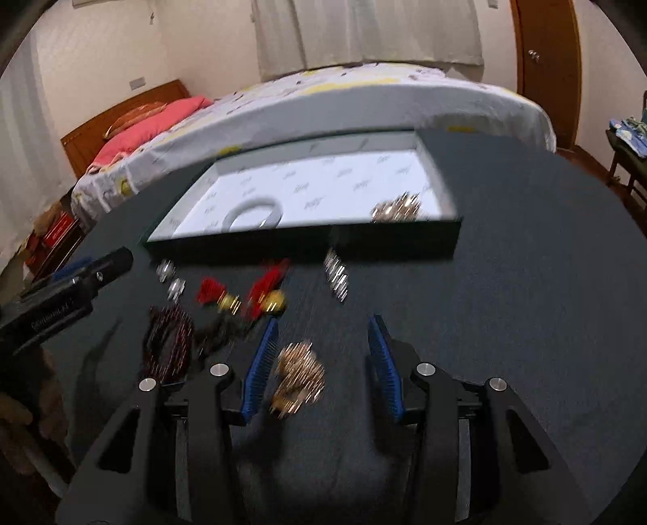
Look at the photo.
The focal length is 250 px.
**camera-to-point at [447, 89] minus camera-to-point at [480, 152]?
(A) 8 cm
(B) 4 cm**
A

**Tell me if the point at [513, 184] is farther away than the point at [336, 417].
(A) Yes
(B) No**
A

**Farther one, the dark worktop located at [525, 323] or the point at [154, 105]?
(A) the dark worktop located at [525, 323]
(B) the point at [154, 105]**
B

